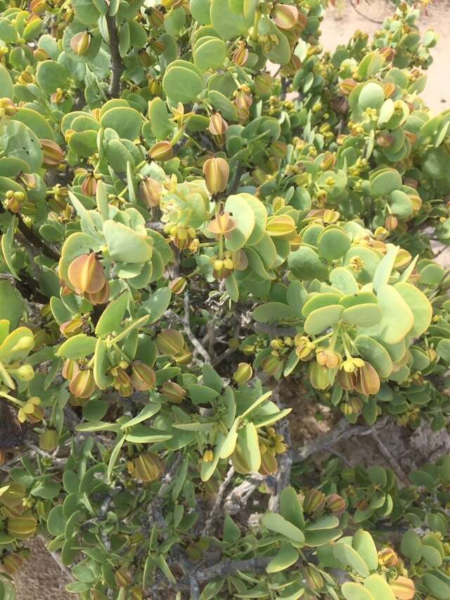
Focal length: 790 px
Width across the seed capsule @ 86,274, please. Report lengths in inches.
0.6

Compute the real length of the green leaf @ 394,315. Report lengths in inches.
0.9

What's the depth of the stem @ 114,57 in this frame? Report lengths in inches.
17.8

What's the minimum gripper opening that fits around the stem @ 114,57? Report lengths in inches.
0.2

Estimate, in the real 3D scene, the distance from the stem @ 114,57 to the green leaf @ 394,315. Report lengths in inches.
9.3

